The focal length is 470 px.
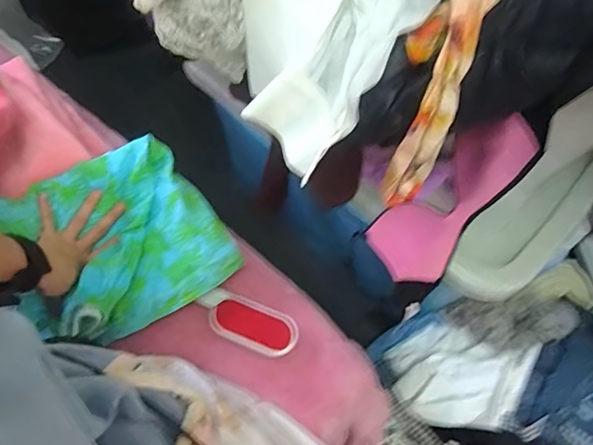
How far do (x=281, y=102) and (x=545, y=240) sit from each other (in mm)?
506

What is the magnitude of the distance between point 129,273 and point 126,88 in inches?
37.10

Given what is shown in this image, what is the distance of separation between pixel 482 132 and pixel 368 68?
214 millimetres

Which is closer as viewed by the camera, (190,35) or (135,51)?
(190,35)

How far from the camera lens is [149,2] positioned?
1.586 feet

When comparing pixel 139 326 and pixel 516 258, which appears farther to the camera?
pixel 516 258

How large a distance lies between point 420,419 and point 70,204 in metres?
0.687

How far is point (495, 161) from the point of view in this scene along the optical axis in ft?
1.867

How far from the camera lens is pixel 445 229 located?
0.651 m

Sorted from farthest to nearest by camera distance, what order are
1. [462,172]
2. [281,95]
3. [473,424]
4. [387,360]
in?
[387,360] → [473,424] → [462,172] → [281,95]

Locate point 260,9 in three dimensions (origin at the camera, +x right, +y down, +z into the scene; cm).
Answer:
(-3.6, -21.3, 47.3)

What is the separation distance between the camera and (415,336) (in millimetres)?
979

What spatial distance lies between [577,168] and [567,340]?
0.312 metres

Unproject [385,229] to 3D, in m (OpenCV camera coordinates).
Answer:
(0.133, 0.011, 0.710)

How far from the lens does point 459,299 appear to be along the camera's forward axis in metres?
0.911

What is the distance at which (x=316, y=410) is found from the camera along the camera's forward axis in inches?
23.66

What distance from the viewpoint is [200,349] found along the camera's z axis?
60.8 cm

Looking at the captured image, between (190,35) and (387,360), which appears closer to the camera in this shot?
(190,35)

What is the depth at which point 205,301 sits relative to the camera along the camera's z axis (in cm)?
62.5

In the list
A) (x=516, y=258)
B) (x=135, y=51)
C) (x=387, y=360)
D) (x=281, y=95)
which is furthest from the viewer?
(x=135, y=51)

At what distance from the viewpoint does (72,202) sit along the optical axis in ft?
2.030

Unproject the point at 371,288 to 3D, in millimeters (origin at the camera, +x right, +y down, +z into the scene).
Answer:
(129, 113, 810)

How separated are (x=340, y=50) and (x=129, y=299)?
0.394 m
